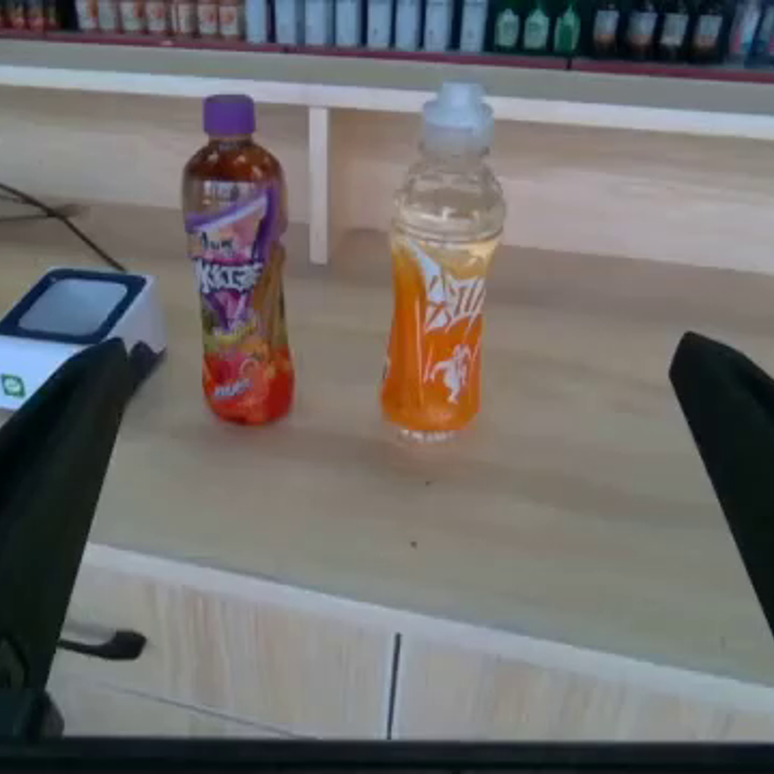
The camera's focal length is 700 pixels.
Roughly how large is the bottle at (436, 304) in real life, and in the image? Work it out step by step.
True size ≈ 21.3 cm
Edge pixels: (418, 438), (466, 85)
Size in the image = sqrt((466 - 418)^2 + (438 - 85)^2) = 356 px
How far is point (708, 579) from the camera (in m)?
0.40
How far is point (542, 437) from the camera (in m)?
0.49
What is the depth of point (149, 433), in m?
0.49
